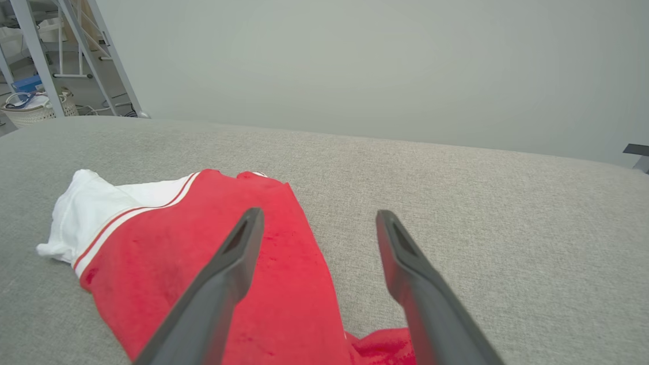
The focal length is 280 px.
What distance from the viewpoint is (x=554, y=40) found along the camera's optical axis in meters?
0.468

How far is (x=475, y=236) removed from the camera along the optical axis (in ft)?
0.831

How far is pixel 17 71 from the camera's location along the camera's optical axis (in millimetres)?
2007

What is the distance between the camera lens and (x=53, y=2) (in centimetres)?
184.8

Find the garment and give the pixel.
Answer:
(264,283)

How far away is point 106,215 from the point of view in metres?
0.226

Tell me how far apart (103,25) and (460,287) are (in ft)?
2.946

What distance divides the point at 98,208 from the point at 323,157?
0.794ft

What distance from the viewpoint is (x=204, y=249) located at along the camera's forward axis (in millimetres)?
190

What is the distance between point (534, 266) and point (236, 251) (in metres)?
0.248

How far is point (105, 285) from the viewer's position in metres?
0.188

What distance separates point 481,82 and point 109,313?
2.050 feet

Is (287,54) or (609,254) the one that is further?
(287,54)

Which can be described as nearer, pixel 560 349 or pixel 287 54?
pixel 560 349

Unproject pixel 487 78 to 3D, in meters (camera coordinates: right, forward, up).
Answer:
(0.295, 0.527, 0.190)

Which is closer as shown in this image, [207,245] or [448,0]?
[207,245]

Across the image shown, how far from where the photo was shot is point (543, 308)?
0.200 metres

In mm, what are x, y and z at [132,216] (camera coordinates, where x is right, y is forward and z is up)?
(-158, 222, -28)
